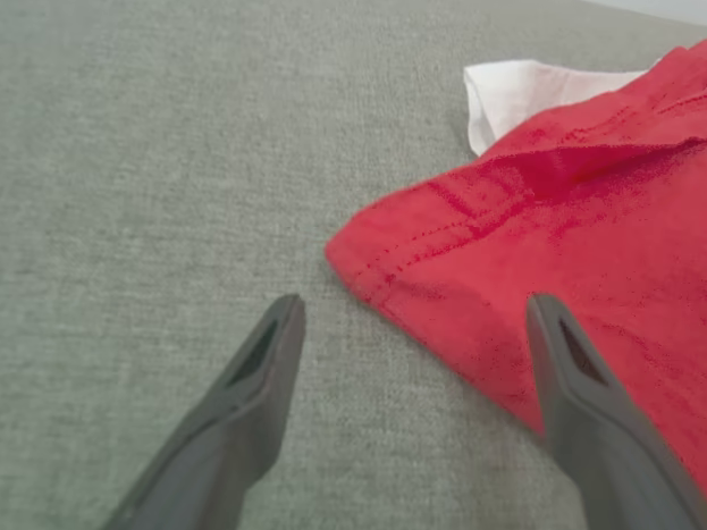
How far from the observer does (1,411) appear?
0.110 metres

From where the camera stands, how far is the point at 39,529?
0.098 m

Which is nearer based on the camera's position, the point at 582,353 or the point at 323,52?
the point at 582,353

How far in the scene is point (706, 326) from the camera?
0.137 m

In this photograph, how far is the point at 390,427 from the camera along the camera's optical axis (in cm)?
11.6

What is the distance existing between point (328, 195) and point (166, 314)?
0.056 meters

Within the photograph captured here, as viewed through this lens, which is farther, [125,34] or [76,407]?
[125,34]

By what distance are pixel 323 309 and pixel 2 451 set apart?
0.227 ft

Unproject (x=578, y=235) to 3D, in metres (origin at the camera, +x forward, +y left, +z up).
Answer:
(0.156, -0.066, 0.009)

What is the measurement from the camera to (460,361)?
0.412 ft

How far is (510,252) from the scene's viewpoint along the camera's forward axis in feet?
0.486

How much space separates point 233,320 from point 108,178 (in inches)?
2.25

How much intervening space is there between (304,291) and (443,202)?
0.149 ft

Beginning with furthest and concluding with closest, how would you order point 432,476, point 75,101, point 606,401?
point 75,101 → point 432,476 → point 606,401

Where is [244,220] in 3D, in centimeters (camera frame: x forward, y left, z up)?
(14.8, 2.8, 1.1)

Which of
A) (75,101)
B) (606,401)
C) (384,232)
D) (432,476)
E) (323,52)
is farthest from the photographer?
(323,52)

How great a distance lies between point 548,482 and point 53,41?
0.669 ft

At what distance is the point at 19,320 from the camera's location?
0.122m

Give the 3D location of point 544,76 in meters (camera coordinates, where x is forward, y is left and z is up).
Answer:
(0.189, -0.067, 0.066)

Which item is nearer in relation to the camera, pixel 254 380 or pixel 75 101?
pixel 254 380

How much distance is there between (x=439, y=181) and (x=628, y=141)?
71 millimetres

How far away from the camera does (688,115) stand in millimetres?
195

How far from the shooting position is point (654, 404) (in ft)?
0.398
